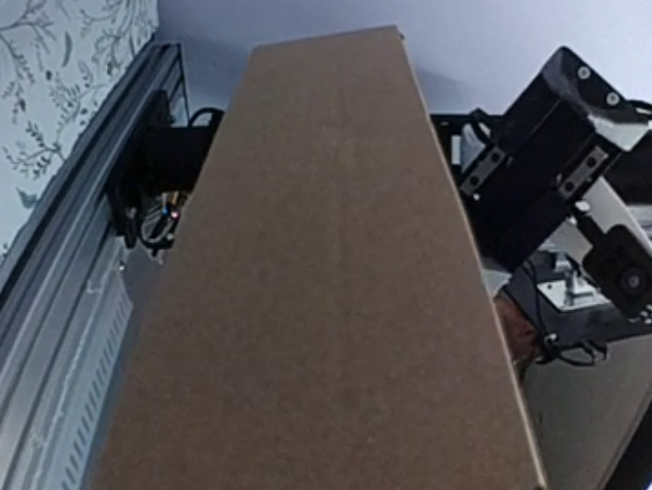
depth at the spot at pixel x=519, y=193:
350 mm
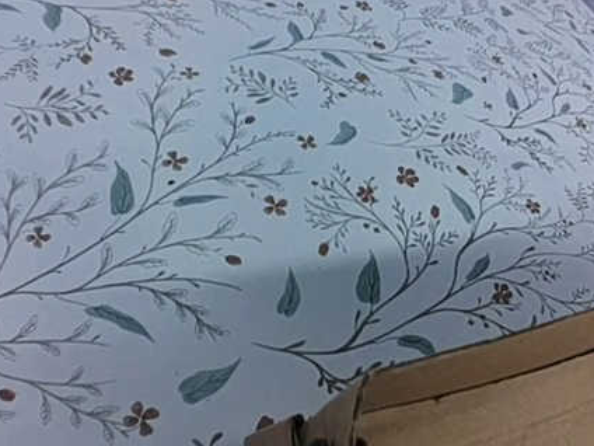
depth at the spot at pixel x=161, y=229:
240 mm
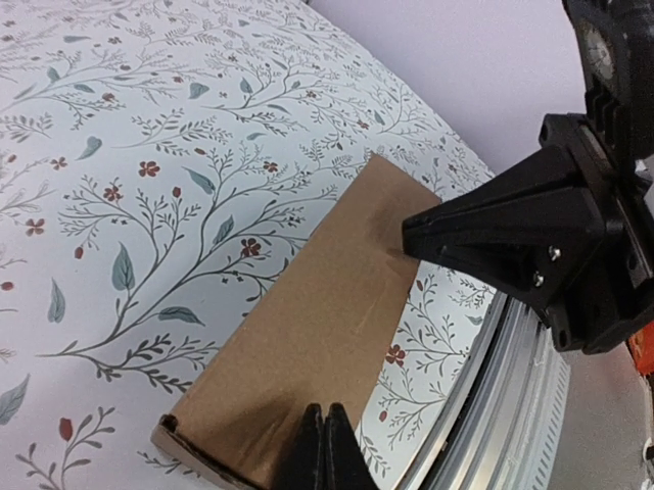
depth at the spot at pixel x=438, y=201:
202 mm
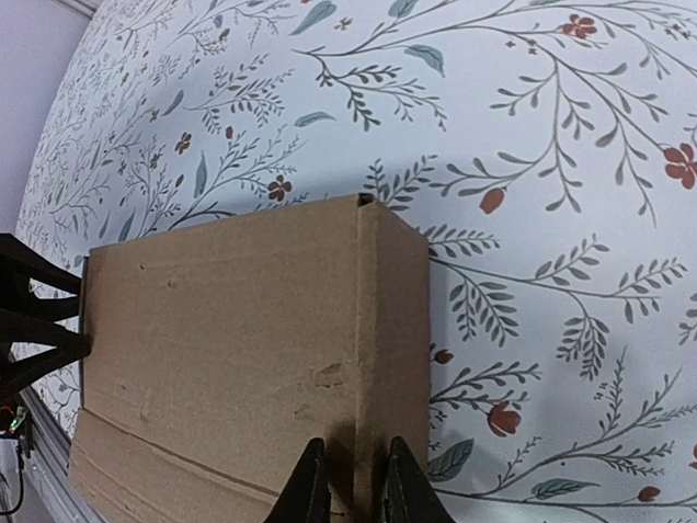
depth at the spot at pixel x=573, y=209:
116 mm
